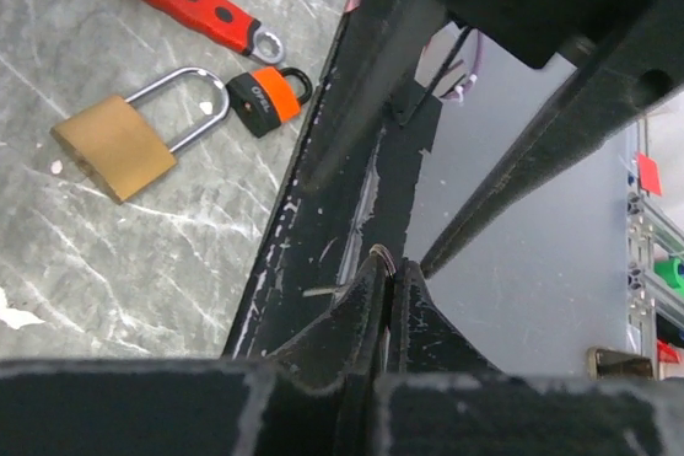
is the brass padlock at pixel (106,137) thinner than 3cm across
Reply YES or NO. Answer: NO.
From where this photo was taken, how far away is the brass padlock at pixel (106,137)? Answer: About 12.5in.
